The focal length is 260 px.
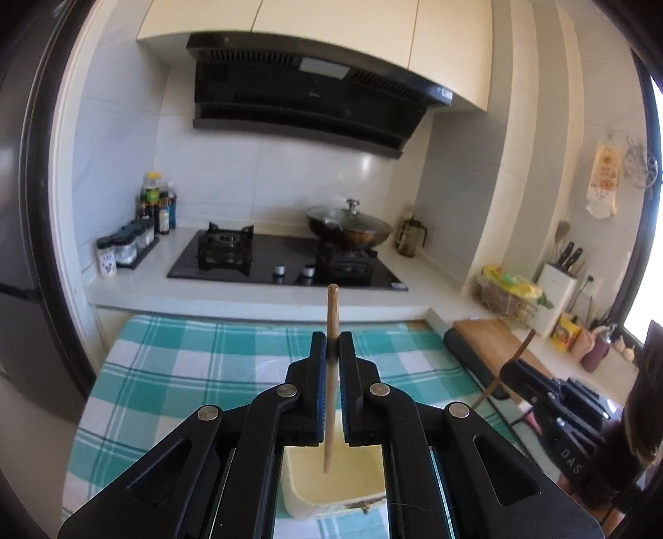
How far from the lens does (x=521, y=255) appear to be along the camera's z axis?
2.632ft

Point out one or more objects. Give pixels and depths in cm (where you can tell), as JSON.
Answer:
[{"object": "green-and-white checked tablecloth", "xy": [187, 374], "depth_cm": 42.4}, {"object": "cream holder box", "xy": [331, 492]}]

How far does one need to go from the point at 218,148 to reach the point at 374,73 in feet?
2.233

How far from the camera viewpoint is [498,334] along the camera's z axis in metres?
0.624

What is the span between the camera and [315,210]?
2.959 ft

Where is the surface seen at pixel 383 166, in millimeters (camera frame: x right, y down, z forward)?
(253, -512, 1119)

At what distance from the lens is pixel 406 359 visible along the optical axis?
60.2cm

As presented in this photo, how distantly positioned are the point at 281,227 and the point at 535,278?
1.098 meters

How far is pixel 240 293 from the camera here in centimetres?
63.0

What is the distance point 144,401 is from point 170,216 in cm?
81.0

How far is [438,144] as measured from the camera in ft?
3.384

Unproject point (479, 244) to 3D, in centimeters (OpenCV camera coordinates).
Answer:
(55.2, -11.0, 82.6)

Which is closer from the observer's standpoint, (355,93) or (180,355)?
(180,355)

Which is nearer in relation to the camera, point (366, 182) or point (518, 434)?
point (518, 434)

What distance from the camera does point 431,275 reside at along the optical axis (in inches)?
39.46

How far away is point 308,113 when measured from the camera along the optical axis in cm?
81.2

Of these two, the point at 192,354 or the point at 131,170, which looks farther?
the point at 131,170

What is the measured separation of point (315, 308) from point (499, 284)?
2.174ft
